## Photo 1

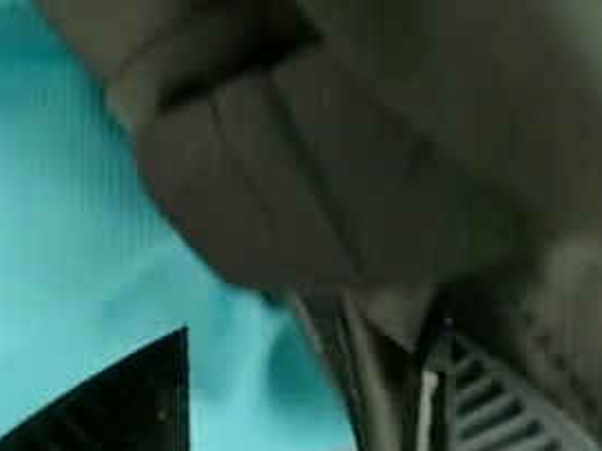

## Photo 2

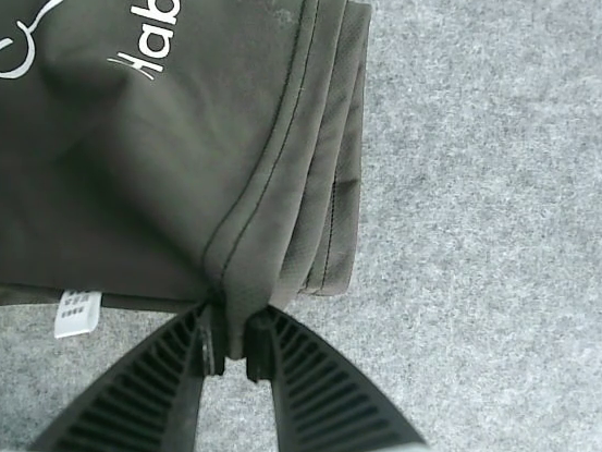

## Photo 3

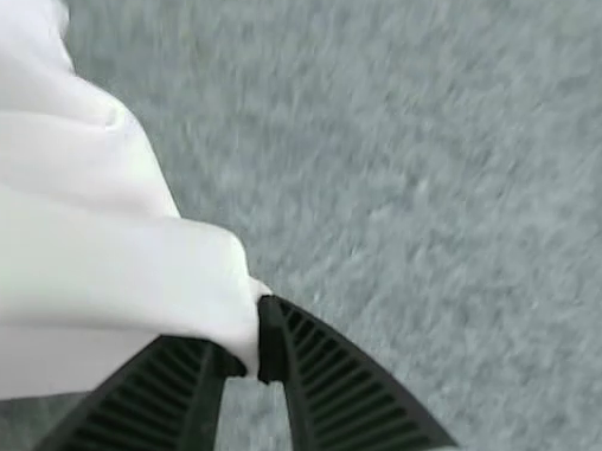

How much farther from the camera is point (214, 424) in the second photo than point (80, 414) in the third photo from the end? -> 11.9 cm
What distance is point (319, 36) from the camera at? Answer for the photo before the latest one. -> 19.0 cm
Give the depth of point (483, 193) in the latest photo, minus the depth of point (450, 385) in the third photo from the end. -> 10.6 cm
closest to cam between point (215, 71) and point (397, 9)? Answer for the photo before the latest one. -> point (215, 71)
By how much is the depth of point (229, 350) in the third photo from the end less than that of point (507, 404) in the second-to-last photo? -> 10.1 cm
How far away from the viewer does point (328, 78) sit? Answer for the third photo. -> 22.8 cm
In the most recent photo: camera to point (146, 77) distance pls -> 22.4 cm
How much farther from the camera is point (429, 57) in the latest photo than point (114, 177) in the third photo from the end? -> 9.9 cm
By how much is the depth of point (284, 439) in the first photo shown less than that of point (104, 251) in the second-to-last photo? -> 2.8 cm
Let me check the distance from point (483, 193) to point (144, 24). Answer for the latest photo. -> 16.1 cm
